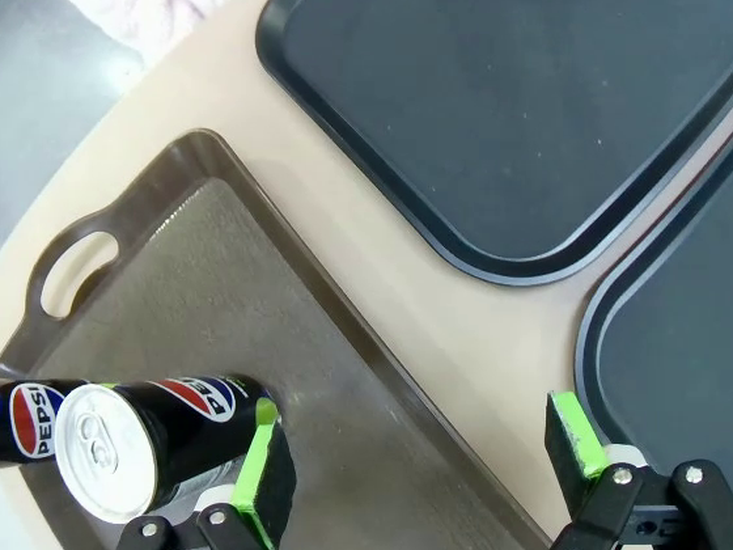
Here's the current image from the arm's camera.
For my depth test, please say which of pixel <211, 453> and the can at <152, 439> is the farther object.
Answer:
Pixel <211, 453>.
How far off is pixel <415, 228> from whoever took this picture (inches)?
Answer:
About 9.7 inches.
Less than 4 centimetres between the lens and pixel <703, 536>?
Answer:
No.
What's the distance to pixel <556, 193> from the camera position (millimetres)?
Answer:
About 236 millimetres.
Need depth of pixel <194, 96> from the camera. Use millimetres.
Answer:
About 294 millimetres.
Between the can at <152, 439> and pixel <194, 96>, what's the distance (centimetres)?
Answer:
About 23.7 centimetres.
